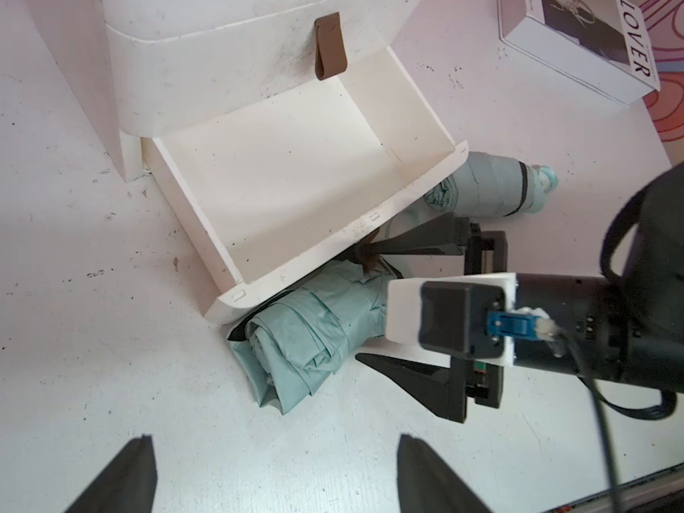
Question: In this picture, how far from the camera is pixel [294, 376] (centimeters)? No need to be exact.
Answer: around 26 centimeters

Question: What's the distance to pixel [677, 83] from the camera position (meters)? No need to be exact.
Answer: around 0.74 meters

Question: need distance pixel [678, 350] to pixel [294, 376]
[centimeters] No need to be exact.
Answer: around 21 centimeters

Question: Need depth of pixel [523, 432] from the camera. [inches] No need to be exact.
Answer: around 16 inches

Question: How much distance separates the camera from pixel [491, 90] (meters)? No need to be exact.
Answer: around 0.54 meters

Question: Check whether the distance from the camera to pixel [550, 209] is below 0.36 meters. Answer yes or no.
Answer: no

